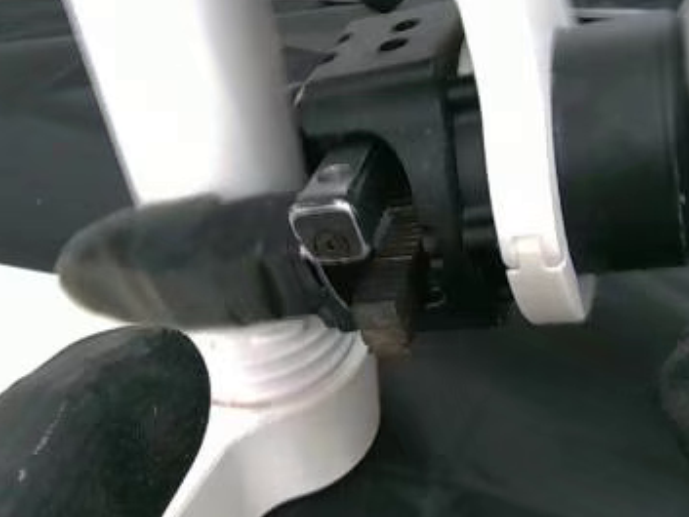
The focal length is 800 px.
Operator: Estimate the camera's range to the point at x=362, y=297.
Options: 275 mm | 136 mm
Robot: 136 mm
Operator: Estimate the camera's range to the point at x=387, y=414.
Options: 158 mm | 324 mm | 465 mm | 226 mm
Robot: 226 mm
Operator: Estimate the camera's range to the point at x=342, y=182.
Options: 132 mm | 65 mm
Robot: 132 mm
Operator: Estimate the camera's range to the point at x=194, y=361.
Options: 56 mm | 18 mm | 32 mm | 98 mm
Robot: 98 mm
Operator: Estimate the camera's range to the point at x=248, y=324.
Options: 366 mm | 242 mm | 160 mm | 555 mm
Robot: 160 mm
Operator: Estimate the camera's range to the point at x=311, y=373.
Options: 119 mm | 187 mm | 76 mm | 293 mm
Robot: 187 mm
